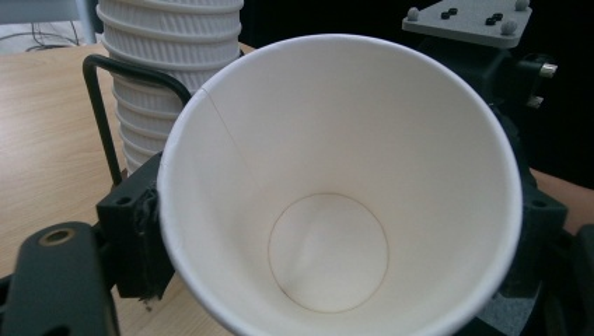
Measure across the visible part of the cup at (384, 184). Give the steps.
Actual span ≈ 8.3 cm
Opposite edges: (157, 184), (519, 184)
Span in pixels = 519 - 157 = 362 px
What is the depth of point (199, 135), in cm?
8.4
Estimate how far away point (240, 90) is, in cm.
9.0
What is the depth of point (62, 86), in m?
0.371
